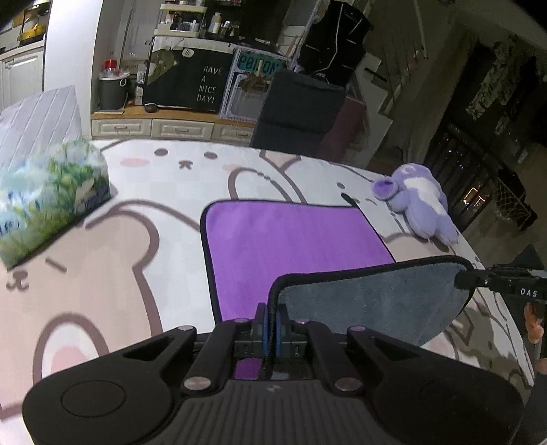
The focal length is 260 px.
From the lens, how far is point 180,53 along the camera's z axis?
1321 millimetres

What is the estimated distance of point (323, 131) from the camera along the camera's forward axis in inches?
45.82

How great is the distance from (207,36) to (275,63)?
553 mm

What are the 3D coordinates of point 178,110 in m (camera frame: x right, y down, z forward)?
(-0.731, -1.079, 1.668)

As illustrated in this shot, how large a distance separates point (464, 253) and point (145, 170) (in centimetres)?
72.8

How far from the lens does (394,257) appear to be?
0.398m

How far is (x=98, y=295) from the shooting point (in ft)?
0.673

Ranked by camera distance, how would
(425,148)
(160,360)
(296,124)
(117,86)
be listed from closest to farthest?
(160,360)
(296,124)
(117,86)
(425,148)

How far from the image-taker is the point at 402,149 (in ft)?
8.976

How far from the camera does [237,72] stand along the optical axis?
149.8cm

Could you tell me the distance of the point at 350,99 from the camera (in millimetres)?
1575

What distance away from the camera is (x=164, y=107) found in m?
1.624

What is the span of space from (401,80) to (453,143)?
40.92 inches

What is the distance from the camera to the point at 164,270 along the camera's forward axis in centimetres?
25.1

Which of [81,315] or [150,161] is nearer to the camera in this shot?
[81,315]

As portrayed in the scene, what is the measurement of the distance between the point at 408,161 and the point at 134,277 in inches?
123.41

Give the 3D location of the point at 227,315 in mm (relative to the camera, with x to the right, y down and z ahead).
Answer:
(-43, 63, 236)

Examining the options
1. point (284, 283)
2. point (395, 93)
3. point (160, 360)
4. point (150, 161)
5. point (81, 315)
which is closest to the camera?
point (160, 360)

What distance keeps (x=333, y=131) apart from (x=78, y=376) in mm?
2058

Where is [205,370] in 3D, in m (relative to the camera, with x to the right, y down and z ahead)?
(-0.020, 0.035, 0.066)

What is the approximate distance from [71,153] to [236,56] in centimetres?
173.3

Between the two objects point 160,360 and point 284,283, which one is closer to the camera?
point 160,360

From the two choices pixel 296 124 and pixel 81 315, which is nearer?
pixel 81 315
